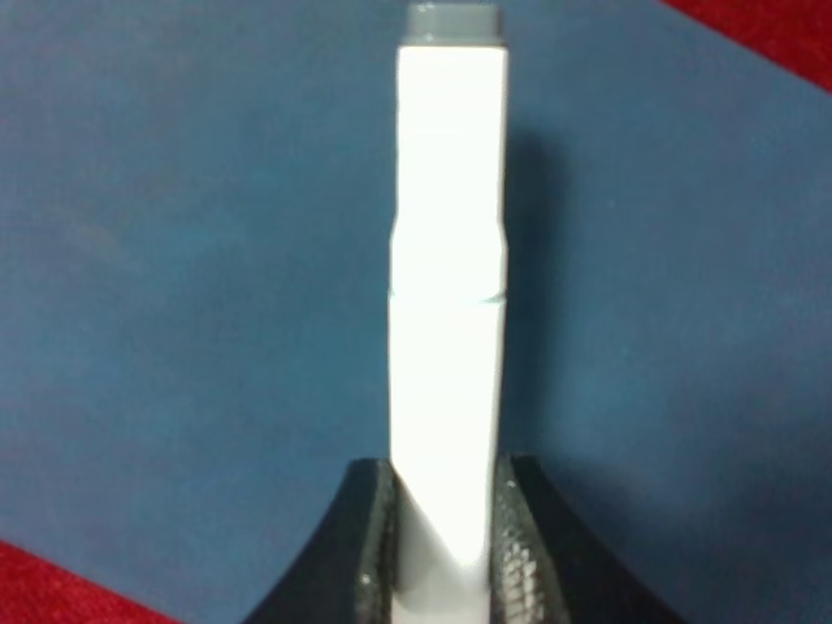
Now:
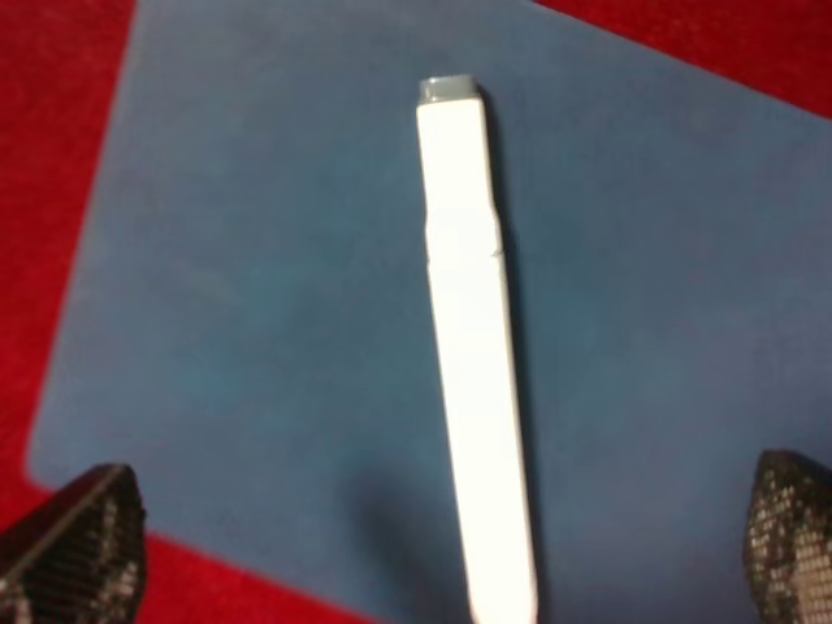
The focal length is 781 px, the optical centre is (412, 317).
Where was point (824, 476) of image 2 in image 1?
on the gripper
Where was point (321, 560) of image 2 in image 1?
[223, 576]
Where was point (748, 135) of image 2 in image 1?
[765, 116]
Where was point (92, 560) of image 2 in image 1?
on the gripper
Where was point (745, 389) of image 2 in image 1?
[729, 411]
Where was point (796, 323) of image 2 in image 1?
[794, 340]
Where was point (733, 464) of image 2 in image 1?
[707, 495]
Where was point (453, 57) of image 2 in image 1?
out of view
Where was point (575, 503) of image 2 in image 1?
hidden
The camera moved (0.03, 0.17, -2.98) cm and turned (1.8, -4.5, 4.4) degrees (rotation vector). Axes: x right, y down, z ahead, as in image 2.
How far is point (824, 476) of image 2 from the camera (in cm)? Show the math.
In image 1: it moves with the camera, so can't triangulate
Depth by eye ≈ 10.6 cm
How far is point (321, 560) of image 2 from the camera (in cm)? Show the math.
In image 1: (223, 576)
Lens distortion: small
Corrected for the turn = (223, 576) rotated by (-1.8, 4.5, -4.4) degrees = (306, 611)
Parallax in y = 611 − 560 = 51 px
Pixels from centre = 611 − 317 = 294 px
Depth = (focal length × move down − pixels from centre × move ahead) ÷ parallax = (781 × 0.17 − 294 × (-2.98)) ÷ 51 = (132.77 − (-876.12)) ÷ 51 = 1008.89 ÷ 51 = 19.8 cm
